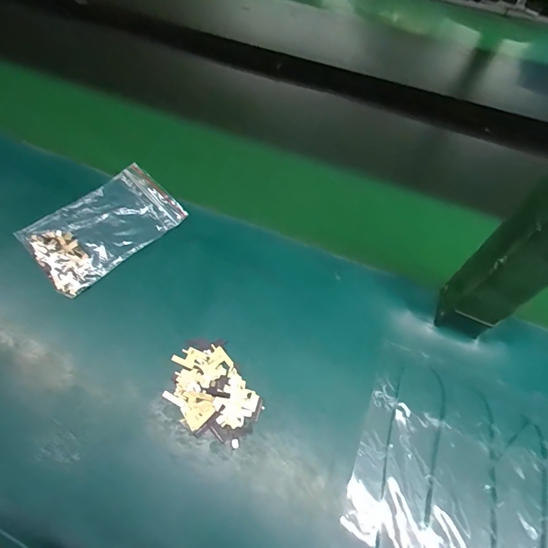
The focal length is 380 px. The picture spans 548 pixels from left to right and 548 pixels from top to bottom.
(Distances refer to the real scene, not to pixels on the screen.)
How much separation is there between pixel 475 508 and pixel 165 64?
3.035ft

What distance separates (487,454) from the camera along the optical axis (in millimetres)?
319

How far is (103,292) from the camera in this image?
1.189ft

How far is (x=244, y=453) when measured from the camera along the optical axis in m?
0.304

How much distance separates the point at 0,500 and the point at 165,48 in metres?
0.845

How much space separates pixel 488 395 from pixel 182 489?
0.276m

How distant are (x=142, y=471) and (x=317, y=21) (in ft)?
2.426

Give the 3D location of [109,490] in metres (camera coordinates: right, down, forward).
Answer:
(-0.128, 0.169, 0.276)

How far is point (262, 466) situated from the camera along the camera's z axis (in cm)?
29.9

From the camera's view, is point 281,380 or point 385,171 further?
point 385,171

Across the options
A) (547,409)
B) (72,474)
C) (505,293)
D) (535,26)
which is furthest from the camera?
(535,26)

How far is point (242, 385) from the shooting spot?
329 mm

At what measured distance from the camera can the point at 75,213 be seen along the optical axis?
39.9 centimetres

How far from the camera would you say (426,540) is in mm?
284

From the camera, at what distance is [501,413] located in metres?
0.337

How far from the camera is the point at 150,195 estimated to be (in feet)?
1.378

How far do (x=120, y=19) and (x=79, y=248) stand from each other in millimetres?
579

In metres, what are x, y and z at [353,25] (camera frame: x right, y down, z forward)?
(0.139, -0.441, 0.720)

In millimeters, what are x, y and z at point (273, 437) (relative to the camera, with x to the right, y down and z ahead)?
(-1, 139, 312)

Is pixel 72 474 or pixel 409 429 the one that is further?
pixel 409 429

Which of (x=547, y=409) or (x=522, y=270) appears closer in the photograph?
(x=522, y=270)

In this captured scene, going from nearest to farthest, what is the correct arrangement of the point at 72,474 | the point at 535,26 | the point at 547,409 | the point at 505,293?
the point at 72,474, the point at 505,293, the point at 547,409, the point at 535,26

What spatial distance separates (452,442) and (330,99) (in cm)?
68.0
